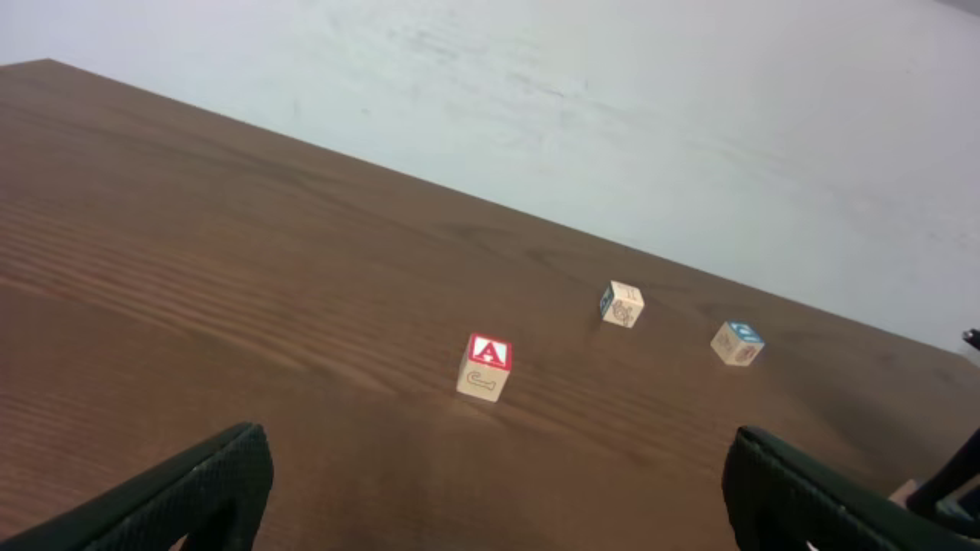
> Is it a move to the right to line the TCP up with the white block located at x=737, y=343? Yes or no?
yes
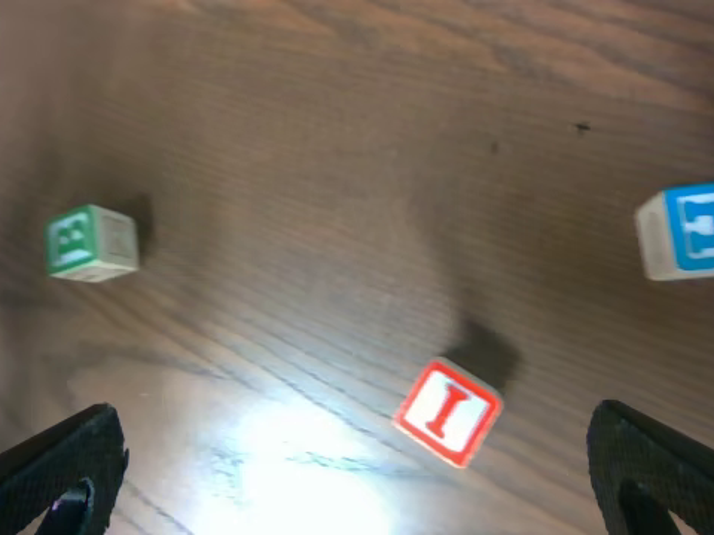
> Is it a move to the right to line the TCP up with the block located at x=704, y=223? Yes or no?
yes
